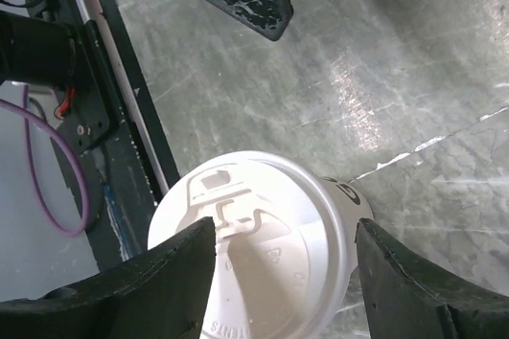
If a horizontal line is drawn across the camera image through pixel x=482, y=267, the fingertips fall above it.
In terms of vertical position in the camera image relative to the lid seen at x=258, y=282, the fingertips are further up.
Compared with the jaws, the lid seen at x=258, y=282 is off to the left.
